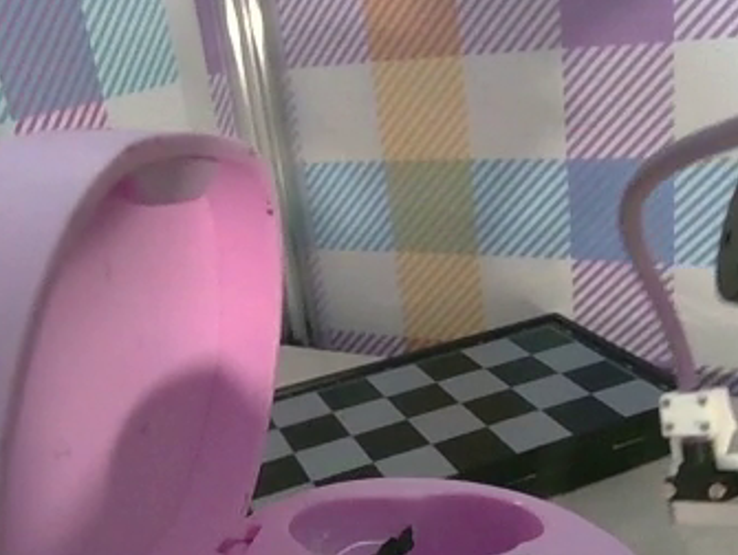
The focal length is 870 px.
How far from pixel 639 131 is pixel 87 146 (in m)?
0.677

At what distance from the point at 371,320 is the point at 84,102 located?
1.120 ft

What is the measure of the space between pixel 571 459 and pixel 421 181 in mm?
344

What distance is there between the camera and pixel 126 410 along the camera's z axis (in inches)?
3.07

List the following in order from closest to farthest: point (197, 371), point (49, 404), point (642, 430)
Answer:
point (49, 404), point (197, 371), point (642, 430)

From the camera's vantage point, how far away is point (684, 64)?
0.652 meters

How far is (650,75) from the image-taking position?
666mm

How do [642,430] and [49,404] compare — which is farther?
[642,430]

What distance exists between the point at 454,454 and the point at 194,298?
0.457m

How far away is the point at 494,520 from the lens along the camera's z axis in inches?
3.49

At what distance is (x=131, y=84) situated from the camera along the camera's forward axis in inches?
28.71

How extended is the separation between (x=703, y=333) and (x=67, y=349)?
0.712m

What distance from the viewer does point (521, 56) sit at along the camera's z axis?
714 mm

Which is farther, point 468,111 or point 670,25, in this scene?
point 468,111

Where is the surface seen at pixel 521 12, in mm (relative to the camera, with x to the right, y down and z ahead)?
(122, -211, 702)

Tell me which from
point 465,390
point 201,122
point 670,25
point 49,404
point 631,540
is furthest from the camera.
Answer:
point 201,122

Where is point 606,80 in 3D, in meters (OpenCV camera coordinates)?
(0.188, -0.155, 0.684)

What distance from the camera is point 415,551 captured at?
3.47 inches

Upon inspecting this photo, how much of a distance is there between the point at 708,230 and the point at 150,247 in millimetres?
670

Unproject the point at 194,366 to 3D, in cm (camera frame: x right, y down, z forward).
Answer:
(-1.8, 0.9, 8.9)

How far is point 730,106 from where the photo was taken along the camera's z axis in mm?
644

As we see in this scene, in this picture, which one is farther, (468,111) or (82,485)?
(468,111)

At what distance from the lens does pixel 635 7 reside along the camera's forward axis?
2.156ft
